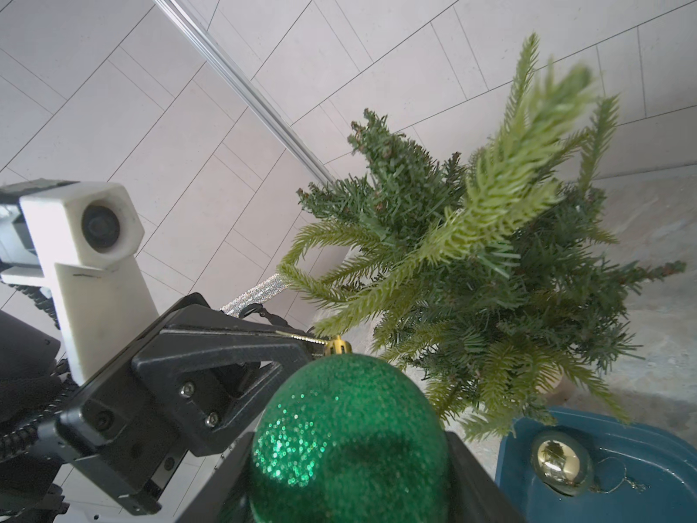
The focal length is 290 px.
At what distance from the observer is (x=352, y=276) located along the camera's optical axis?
0.739 ft

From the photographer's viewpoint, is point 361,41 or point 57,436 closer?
point 57,436

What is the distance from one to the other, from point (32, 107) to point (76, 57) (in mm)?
121

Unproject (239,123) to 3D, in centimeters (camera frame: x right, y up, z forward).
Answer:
(-27.7, 32.5, 75.7)

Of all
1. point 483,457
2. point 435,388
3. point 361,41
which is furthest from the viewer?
point 361,41

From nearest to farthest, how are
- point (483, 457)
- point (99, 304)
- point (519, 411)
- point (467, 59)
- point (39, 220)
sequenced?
point (39, 220) → point (99, 304) → point (519, 411) → point (483, 457) → point (467, 59)

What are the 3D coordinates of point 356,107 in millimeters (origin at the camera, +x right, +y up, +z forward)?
(17, 308, 650)

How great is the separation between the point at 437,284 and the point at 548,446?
0.268 metres

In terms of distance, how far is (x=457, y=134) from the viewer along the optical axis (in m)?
0.582

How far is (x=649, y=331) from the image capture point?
0.345 meters

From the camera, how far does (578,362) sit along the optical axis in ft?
0.662

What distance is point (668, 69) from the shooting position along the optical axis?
372 millimetres

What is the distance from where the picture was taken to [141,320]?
17.5cm

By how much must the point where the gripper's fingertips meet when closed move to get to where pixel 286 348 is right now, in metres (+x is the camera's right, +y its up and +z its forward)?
(-0.032, 0.013, 0.056)

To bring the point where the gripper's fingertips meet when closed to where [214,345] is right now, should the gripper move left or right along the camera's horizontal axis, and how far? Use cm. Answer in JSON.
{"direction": "left", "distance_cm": 6.9}

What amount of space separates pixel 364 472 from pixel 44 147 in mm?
797

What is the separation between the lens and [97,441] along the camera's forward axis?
0.131 meters

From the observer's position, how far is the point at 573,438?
30.5cm

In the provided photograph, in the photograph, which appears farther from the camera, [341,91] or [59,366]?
[341,91]

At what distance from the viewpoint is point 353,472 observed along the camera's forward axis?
0.068 meters

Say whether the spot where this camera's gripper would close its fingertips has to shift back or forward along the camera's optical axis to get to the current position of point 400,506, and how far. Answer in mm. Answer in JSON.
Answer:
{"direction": "back", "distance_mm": 26}

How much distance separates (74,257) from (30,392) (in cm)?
10.1

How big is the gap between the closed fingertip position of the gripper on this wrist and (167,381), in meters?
0.110

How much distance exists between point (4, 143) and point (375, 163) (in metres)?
0.745

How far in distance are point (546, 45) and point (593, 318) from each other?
385 mm

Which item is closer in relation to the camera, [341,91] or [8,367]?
[8,367]

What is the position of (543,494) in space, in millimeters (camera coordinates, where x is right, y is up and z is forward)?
(223, -249, 324)
